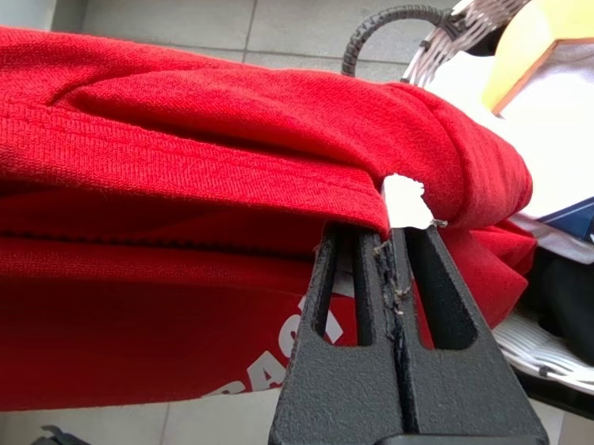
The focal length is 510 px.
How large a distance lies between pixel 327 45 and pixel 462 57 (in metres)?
0.52

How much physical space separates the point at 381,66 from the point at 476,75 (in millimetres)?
455

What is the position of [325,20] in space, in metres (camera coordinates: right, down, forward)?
(0.054, -0.370, 0.928)

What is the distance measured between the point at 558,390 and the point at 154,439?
0.92 m

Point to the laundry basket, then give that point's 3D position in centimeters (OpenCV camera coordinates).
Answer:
[582,381], at (21.2, 11.8, 36.8)

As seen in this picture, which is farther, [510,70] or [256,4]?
[256,4]

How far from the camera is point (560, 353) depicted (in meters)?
0.40

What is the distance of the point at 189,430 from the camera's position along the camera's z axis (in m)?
1.07

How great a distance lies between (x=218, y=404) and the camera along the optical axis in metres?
1.03

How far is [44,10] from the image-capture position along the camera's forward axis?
49.91 inches

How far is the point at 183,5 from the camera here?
1.16 m

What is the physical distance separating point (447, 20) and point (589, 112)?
148 mm

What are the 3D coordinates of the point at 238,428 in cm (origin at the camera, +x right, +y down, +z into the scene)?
(-11.0, 39.4, 99.8)

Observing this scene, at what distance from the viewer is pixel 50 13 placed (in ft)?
4.22

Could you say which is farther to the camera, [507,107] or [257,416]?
[257,416]

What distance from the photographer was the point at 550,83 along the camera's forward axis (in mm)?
382

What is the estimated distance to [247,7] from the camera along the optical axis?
104.2 centimetres

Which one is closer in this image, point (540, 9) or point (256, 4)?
point (540, 9)
